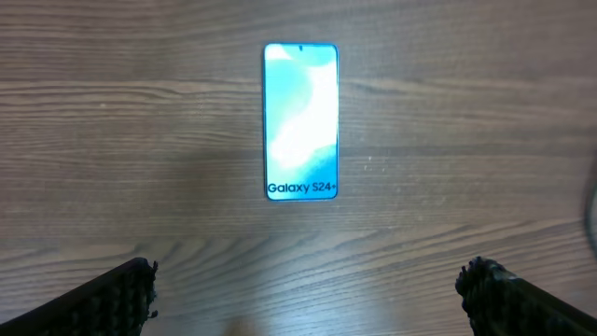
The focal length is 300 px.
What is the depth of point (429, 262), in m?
0.343
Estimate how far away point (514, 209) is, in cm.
35.0
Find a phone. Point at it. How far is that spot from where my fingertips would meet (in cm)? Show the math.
Where the fingertips would meet: at (296, 275), depth ≈ 9.5 cm
Phone: at (301, 98), depth ≈ 30.7 cm
Ahead = object depth - fingertip depth = 30.7 - 9.5 = 21.2 cm
Right of the fingertips ≈ 0.3 cm
Down from the fingertips ≈ -10.5 cm
Distance = √(ahead² + right² + down²) = √(21.2² + 0.3² + (-10.5)²) = 23.7 cm
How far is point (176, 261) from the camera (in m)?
0.314
